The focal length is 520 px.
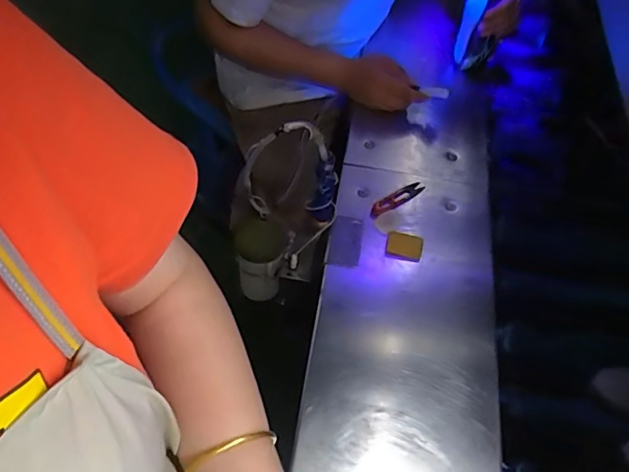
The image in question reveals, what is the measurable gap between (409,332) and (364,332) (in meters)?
0.062

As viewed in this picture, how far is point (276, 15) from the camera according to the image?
896 millimetres

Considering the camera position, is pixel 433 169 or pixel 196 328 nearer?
pixel 196 328

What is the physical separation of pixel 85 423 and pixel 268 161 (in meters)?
0.771

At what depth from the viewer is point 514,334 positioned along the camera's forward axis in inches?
28.99

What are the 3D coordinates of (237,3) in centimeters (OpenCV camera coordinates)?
(-12.0, -36.3, 80.9)

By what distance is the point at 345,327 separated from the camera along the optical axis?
2.367 feet

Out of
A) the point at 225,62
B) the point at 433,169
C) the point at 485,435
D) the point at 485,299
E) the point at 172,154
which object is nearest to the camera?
the point at 172,154

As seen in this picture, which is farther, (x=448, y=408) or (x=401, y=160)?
(x=401, y=160)

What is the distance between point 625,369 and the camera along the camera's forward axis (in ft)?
2.304

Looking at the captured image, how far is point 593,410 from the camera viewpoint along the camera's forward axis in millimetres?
676

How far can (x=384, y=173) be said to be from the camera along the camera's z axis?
0.833m

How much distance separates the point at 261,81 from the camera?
96.6cm

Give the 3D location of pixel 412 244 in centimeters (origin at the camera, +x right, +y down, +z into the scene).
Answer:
(14.2, 1.2, 74.7)

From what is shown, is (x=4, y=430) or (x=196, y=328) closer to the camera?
(x=4, y=430)

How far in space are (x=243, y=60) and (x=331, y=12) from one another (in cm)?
17.4

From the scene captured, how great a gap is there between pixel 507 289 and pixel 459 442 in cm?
27.0

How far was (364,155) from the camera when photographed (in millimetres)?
862

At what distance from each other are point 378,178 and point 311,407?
0.373 metres

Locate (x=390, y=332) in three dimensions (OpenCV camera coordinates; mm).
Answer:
(106, 135, 721)

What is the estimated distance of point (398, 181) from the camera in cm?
82.5

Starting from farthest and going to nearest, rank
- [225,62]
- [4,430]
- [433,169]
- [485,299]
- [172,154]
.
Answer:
[225,62], [433,169], [485,299], [172,154], [4,430]

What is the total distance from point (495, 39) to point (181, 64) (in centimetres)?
64.9
